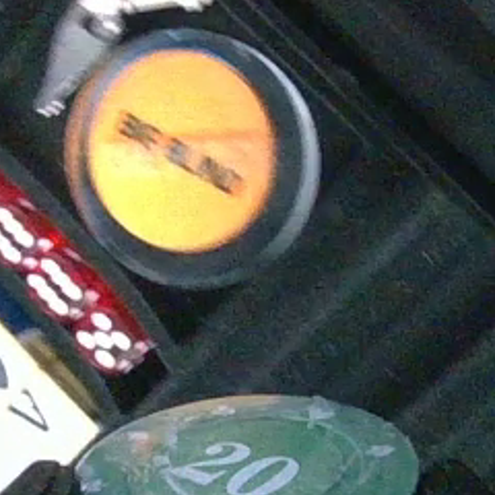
the orange disc at (182, 135) - width = 0.049 metres.
estimated depth of the orange disc at (182, 135) = 0.198 metres.
